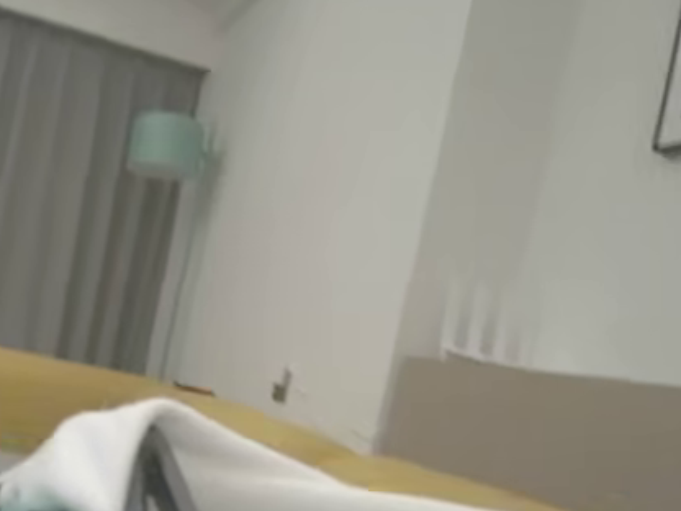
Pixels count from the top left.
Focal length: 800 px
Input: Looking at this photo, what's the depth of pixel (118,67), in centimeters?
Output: 355.9 centimeters
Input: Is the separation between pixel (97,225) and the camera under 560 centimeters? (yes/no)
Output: yes
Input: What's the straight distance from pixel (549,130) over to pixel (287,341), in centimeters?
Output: 83.4 centimeters
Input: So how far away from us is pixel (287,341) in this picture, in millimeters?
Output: 2345 millimeters
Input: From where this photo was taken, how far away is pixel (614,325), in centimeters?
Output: 177.0 centimeters
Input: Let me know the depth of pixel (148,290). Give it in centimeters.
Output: 356.1 centimeters
